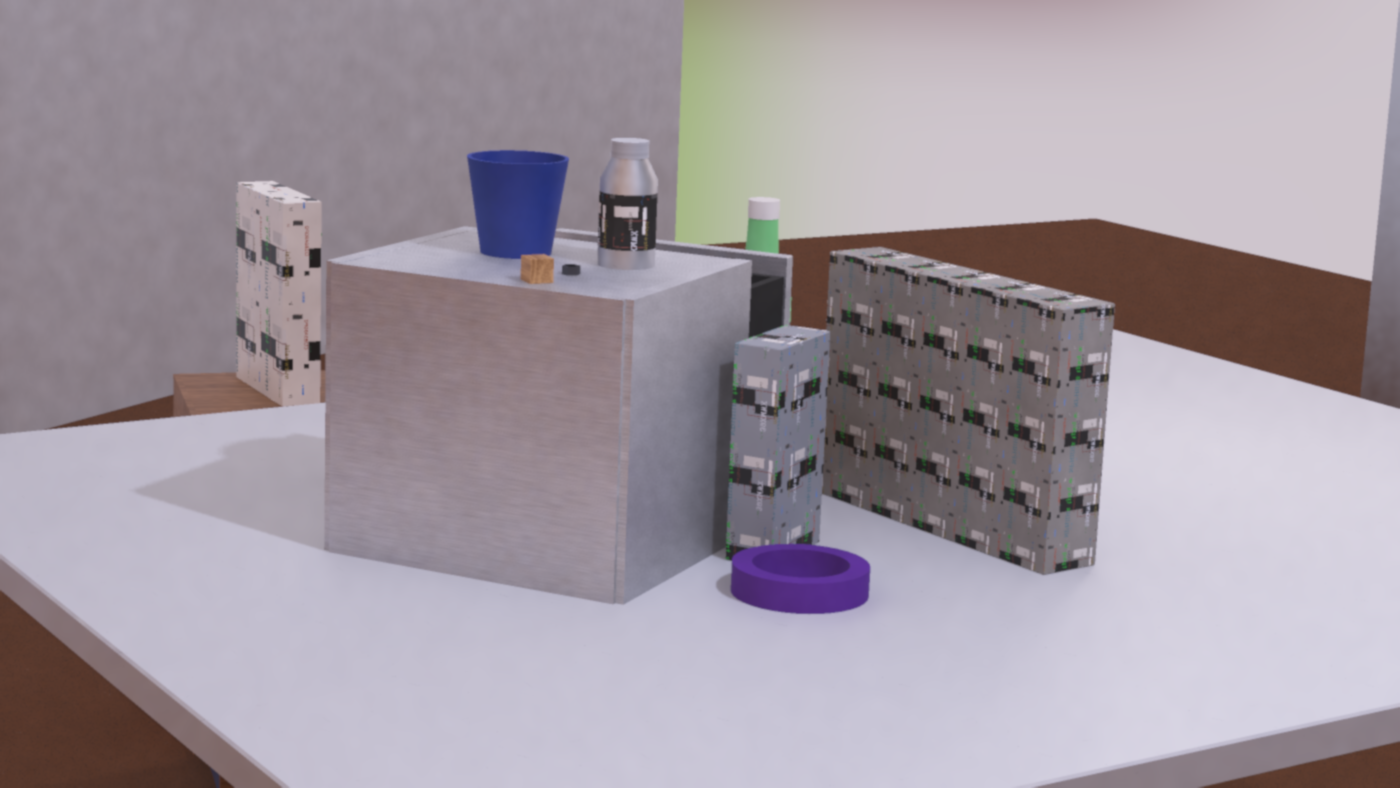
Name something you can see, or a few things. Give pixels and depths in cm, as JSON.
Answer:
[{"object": "cup", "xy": [516, 200], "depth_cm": 202.8}]

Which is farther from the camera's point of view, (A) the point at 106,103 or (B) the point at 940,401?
(A) the point at 106,103

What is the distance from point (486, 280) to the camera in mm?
1949

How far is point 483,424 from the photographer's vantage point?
196.4 cm

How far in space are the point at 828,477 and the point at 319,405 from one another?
560 mm

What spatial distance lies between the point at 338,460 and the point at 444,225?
431.1cm

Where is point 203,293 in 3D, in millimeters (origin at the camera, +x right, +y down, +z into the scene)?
(-1064, -215, 5515)

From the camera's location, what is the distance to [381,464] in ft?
6.598

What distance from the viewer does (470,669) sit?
5.858ft

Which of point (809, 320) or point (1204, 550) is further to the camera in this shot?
point (809, 320)

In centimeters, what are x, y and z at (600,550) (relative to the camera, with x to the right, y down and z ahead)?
(-7.5, 11.8, 194.0)

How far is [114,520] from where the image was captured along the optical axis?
2113 mm

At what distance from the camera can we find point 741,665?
181.7 cm

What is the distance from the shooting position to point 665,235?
7307 mm

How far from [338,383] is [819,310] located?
471.6cm

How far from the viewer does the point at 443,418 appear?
6.491 ft

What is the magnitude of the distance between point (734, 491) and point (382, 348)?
0.303m

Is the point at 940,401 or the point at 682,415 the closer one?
the point at 682,415
